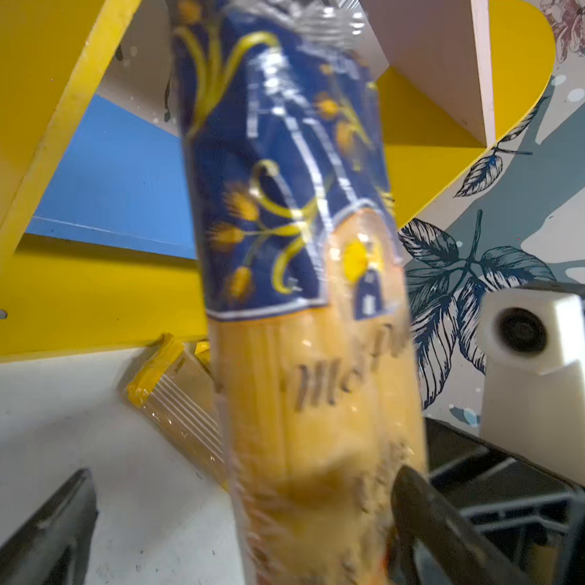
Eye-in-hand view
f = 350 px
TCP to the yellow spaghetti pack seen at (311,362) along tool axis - 0.7 cm
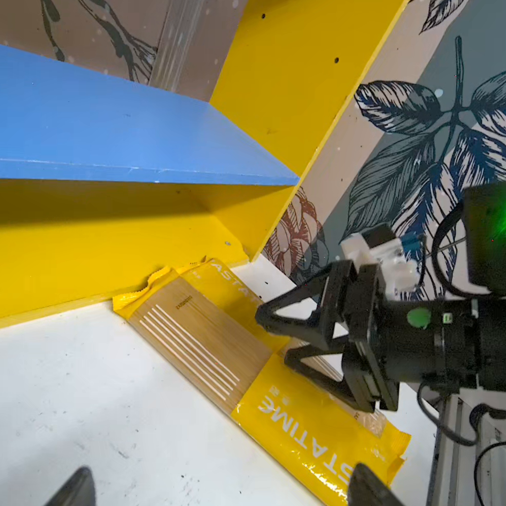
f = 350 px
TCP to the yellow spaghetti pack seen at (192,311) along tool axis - 24.9 cm
